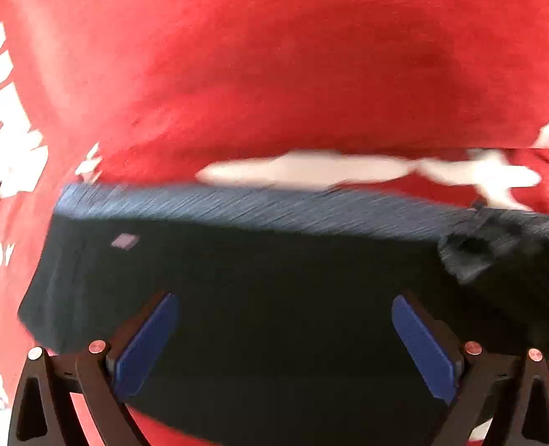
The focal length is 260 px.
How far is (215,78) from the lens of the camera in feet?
0.511

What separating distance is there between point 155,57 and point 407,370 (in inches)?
10.94

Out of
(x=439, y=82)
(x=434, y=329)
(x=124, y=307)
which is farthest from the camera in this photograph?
(x=124, y=307)

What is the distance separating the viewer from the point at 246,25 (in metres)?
0.121

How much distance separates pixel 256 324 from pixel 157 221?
0.103 metres

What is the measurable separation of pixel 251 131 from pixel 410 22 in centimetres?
14.1

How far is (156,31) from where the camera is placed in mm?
124

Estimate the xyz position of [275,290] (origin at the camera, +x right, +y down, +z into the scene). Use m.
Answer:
(0.001, 0.043, 0.160)

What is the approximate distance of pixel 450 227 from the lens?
15.5 cm

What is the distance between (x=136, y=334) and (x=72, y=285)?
15.9 cm

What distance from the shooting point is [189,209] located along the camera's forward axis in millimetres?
173

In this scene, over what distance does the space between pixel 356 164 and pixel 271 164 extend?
6.5 centimetres

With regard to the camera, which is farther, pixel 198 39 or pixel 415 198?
pixel 415 198

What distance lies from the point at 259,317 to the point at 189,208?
3.49 inches

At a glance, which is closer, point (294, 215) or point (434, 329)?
point (434, 329)

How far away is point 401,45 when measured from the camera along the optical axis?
0.114m

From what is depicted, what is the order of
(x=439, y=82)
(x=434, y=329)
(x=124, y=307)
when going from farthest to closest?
(x=124, y=307)
(x=439, y=82)
(x=434, y=329)

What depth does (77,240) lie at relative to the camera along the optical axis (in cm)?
18.1

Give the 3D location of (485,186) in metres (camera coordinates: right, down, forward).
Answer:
(0.184, -0.031, 0.166)

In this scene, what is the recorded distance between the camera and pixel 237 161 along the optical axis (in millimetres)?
195

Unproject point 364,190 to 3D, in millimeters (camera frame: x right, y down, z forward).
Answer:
(63, -22, 170)

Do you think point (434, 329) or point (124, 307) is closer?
point (434, 329)

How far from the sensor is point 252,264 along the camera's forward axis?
0.165m
